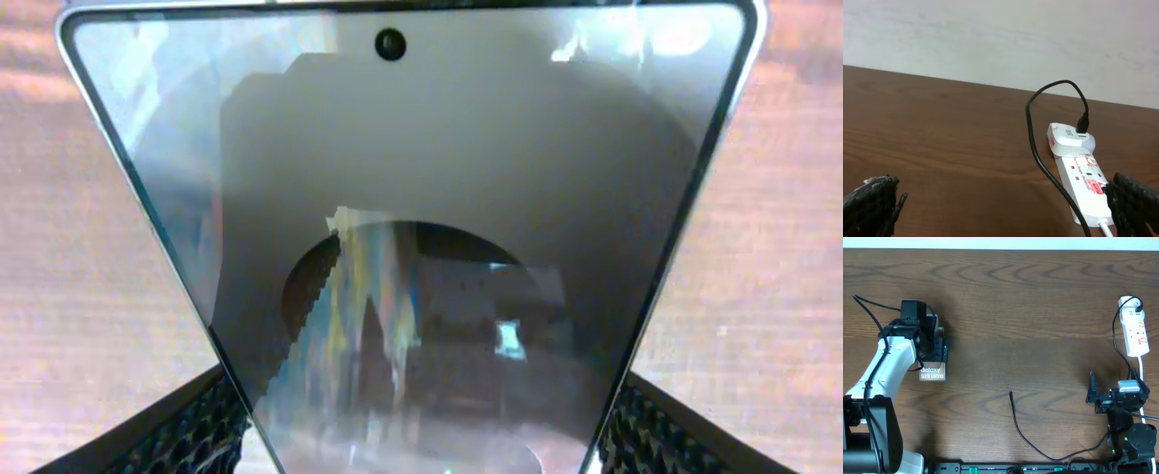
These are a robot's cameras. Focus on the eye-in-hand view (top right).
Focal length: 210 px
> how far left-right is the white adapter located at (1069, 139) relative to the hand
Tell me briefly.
11.2 centimetres right, approximately.
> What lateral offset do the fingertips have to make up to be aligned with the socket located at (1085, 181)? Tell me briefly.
For the socket located at (1085, 181): 12.6 centimetres right.
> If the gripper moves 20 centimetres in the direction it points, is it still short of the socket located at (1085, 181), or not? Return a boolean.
false
